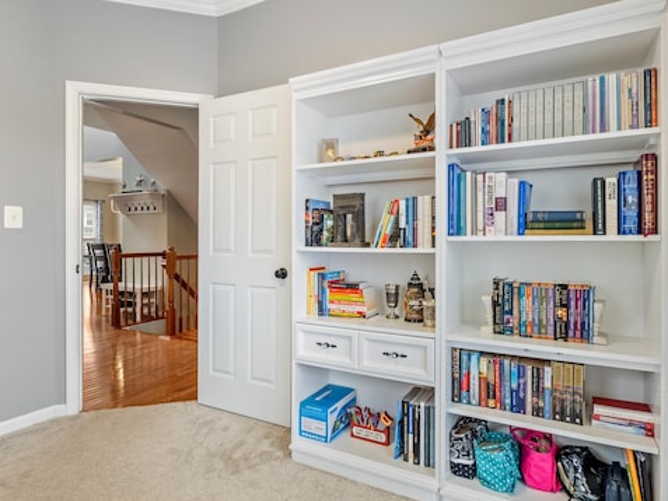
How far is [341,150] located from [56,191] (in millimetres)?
1762

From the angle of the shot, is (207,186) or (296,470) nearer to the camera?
(296,470)

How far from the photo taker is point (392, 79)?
182cm

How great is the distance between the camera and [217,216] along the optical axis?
264 cm

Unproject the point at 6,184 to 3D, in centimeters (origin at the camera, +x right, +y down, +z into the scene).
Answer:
(-181, -37, 234)

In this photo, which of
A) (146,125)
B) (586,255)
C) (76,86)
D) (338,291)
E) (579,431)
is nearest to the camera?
(579,431)

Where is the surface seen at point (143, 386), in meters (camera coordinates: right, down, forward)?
(-1.42, 1.02, 3.12)

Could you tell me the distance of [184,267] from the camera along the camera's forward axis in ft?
20.5

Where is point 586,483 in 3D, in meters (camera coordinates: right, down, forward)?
(0.96, 0.88, 1.54)

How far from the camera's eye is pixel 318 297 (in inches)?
84.2

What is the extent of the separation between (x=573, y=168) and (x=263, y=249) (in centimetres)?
165

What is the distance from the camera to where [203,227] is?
2692 mm

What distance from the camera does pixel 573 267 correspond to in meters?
1.74

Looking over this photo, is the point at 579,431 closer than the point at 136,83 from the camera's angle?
Yes

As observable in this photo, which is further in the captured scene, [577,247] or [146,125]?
[146,125]

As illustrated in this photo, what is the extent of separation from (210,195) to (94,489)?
5.41ft

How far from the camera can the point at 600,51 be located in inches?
60.2

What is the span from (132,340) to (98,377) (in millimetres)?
1220

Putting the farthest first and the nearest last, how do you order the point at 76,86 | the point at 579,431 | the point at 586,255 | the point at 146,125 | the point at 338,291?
the point at 146,125 > the point at 76,86 > the point at 338,291 > the point at 586,255 > the point at 579,431

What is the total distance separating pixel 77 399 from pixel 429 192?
248 cm

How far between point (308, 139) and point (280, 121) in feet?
1.16

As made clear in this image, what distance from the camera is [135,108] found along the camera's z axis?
370cm

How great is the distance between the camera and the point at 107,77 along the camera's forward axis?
104 inches
